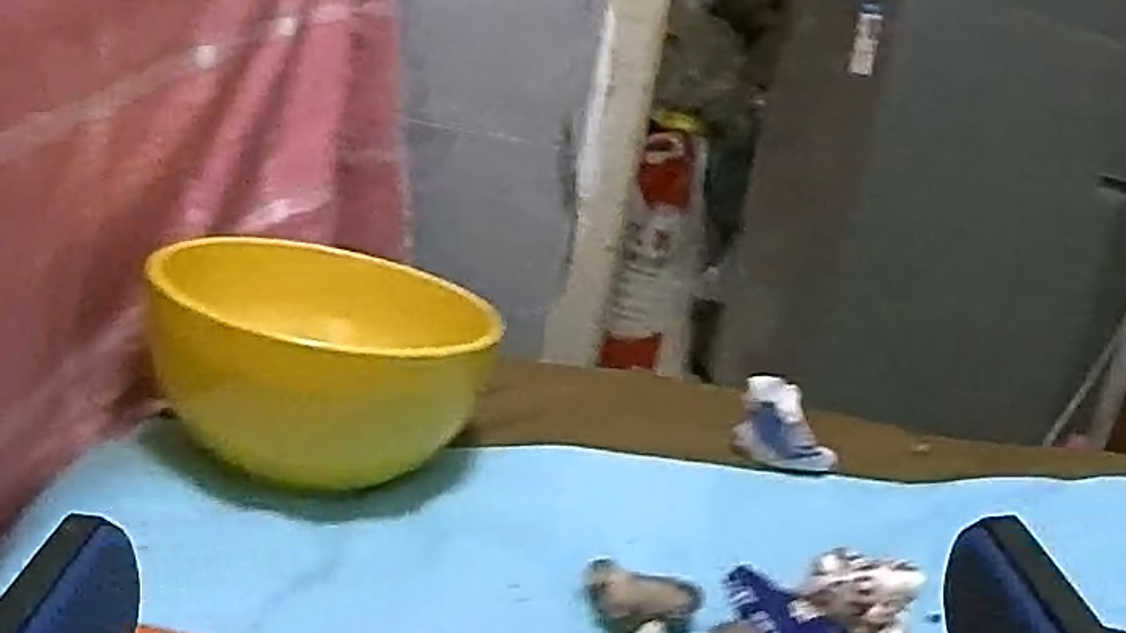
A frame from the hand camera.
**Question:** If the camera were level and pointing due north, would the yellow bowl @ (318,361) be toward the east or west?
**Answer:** West.

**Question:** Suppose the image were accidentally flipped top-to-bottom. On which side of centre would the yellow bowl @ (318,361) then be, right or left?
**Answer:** Left.

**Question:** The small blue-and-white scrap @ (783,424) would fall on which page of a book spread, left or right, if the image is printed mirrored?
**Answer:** Left.

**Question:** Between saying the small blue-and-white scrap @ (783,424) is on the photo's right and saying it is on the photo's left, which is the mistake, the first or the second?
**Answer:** The second.

